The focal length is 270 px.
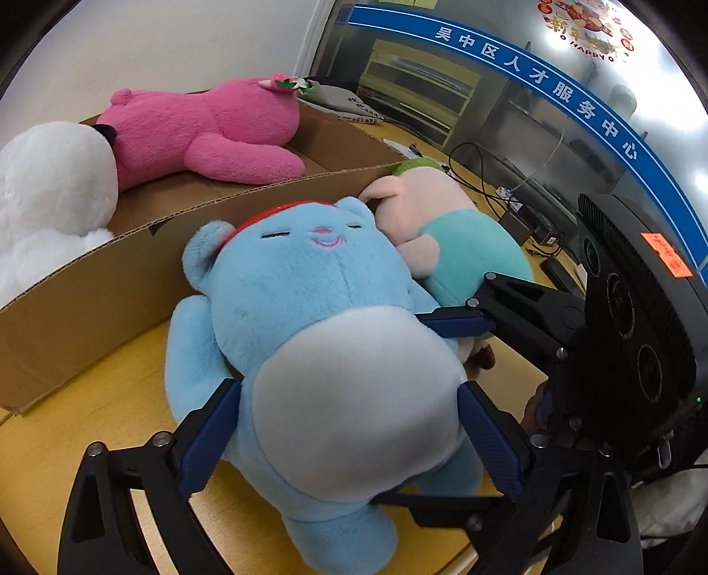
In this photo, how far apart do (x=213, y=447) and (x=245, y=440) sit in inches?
0.62

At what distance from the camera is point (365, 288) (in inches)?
4.45

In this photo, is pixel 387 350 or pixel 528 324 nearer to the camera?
pixel 387 350

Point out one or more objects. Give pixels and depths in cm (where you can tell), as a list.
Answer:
- cardboard box (111, 274)
- blue plush bear (310, 288): 10.7 cm
- power strip (509, 195): 59.0 cm

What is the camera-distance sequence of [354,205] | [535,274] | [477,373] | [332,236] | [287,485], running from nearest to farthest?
[287,485] < [332,236] < [354,205] < [477,373] < [535,274]

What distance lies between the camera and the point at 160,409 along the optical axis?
128mm

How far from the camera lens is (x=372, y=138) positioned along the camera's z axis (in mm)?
284

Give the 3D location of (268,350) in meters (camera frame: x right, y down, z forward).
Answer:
(-0.031, 0.018, 0.100)

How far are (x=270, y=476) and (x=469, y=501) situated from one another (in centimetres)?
7.8

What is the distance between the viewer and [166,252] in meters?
0.123

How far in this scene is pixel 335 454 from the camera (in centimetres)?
8.6

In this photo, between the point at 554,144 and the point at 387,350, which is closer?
the point at 387,350

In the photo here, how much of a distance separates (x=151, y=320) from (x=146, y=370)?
0.034 m

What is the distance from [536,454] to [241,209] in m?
0.183

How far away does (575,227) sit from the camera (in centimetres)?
53.5

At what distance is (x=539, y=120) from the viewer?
18.48 inches

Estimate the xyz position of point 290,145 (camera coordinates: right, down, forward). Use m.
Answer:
(-0.093, -0.251, 0.375)

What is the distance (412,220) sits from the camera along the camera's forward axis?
21.2 cm
